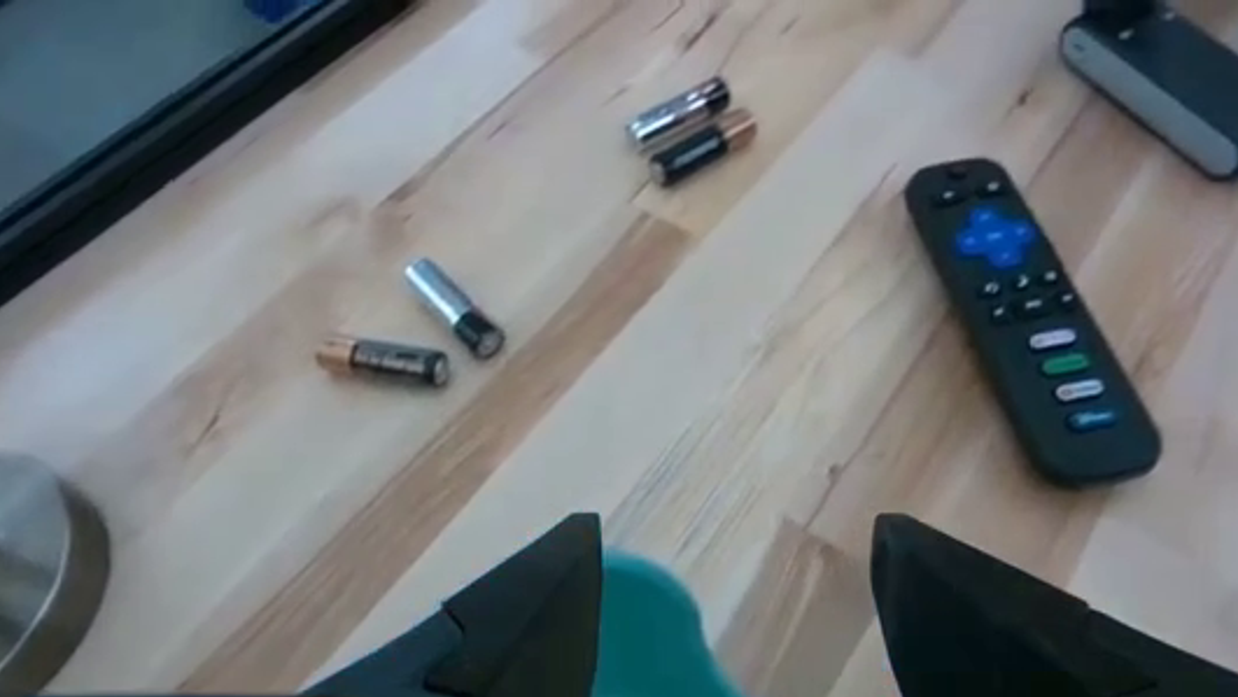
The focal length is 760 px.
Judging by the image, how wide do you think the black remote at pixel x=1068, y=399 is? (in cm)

Around 4 centimeters

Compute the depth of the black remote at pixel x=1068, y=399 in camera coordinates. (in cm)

Around 24 centimeters

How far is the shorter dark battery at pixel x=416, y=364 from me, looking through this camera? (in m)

Around 0.27 meters

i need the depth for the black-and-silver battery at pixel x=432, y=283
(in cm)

Around 29 centimeters

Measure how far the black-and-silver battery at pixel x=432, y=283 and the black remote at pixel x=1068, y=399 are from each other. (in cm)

Around 23 centimeters

